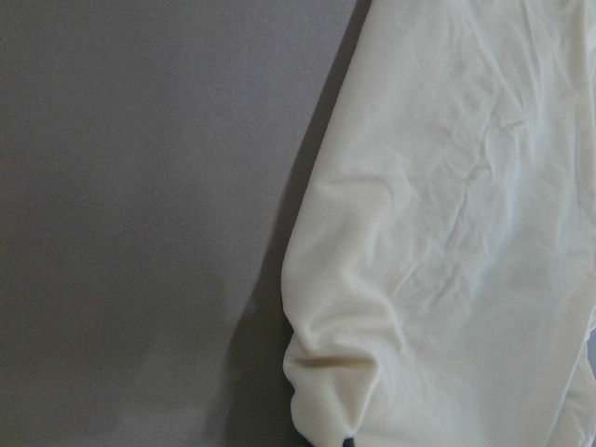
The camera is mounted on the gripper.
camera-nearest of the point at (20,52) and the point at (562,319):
The point at (20,52).
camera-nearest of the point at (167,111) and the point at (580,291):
The point at (167,111).
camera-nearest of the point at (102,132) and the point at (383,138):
The point at (102,132).
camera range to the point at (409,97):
214 millimeters.
